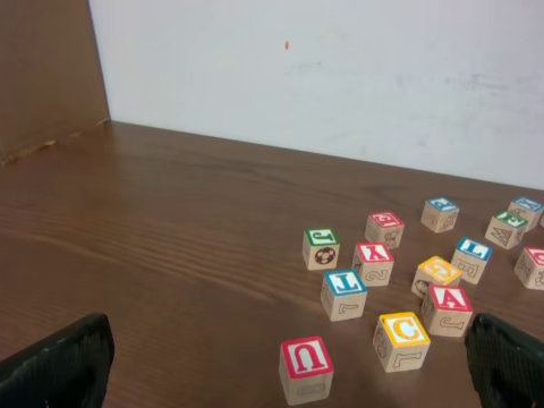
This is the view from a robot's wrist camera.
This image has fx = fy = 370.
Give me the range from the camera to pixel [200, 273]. roughly 14in
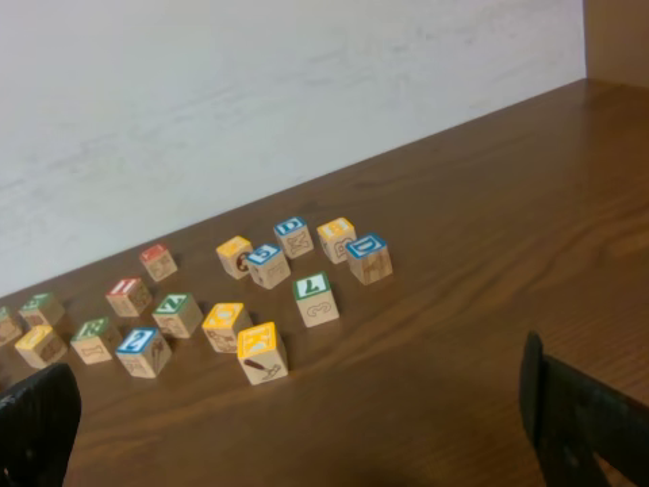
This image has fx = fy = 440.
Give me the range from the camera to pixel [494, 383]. roughly 11in
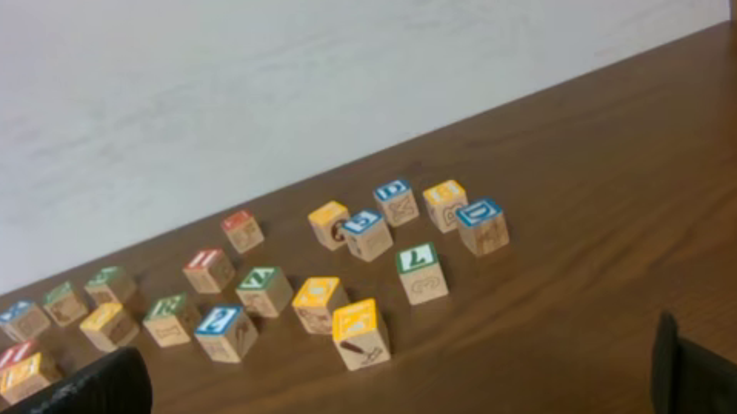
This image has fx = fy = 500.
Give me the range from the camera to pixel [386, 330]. roughly 14in
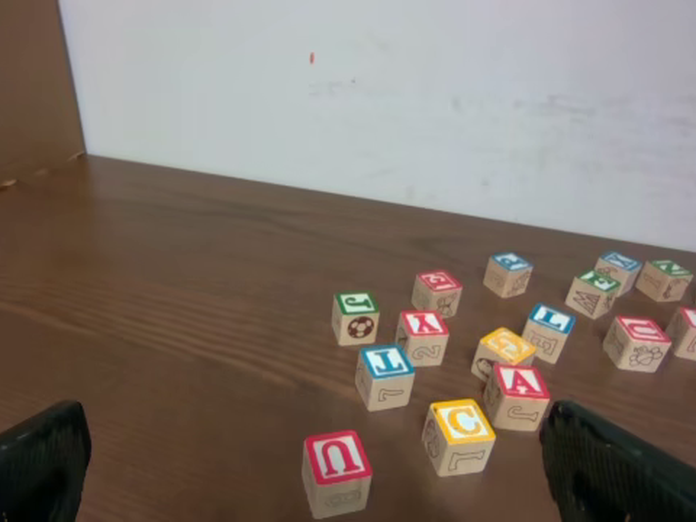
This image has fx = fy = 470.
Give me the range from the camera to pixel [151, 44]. roughly 24in
